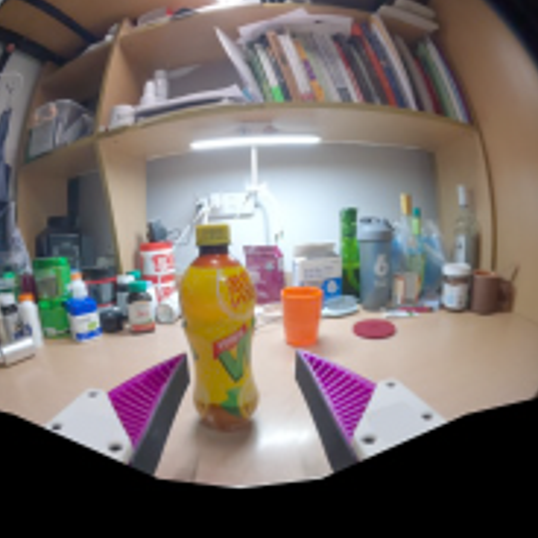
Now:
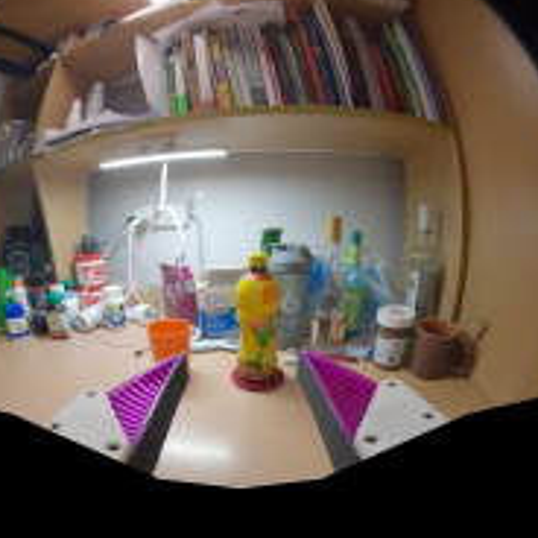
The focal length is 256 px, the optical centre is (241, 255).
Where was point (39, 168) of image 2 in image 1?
[104, 148]
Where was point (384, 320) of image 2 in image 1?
[450, 272]
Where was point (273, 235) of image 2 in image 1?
[350, 213]
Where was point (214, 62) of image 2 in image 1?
[303, 61]
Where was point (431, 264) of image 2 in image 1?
[471, 230]
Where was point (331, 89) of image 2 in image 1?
[397, 94]
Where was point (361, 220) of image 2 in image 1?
hidden
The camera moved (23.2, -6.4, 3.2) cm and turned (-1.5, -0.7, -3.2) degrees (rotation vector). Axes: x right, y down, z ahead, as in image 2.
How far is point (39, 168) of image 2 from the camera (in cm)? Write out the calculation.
In image 1: (104, 148)
Lens distortion: too large to triangulate
Estimated depth ≈ 49.8 cm
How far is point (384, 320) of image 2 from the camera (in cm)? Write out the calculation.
In image 1: (450, 272)
Lens distortion: too large to triangulate
Estimated depth ≈ 39.3 cm
